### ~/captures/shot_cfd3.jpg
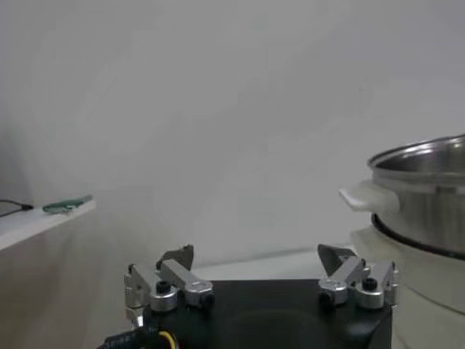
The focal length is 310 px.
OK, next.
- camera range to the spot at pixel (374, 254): 12.9 inches
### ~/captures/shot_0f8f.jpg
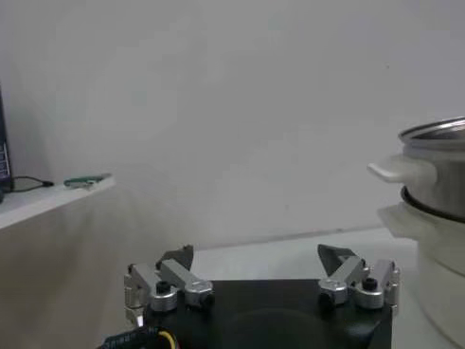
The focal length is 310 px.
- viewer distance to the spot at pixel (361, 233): 25.2 inches
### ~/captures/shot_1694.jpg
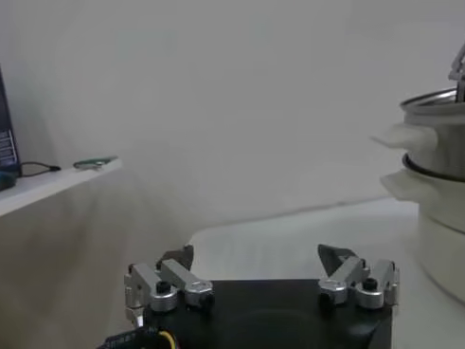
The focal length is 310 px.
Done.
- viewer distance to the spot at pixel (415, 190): 12.9 inches
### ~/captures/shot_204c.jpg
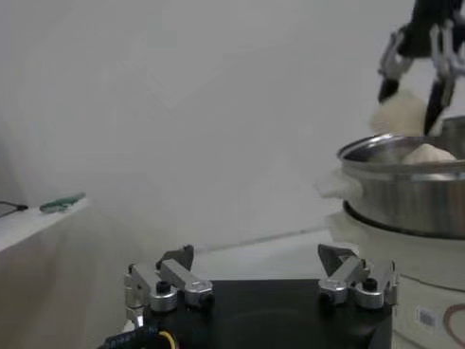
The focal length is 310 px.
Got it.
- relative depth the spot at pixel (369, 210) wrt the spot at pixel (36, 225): -6.4 inches
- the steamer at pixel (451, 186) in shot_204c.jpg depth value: 10.4 inches
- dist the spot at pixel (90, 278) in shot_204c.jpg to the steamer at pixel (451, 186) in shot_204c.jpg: 32.1 inches
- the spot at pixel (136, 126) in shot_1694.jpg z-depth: 28.6 inches
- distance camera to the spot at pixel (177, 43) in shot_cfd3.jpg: 26.2 inches
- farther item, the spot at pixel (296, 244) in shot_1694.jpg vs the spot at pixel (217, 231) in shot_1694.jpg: the spot at pixel (217, 231) in shot_1694.jpg
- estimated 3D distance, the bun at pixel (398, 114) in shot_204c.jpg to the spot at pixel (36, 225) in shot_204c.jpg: 22.1 inches
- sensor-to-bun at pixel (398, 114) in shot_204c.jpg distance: 14.3 inches
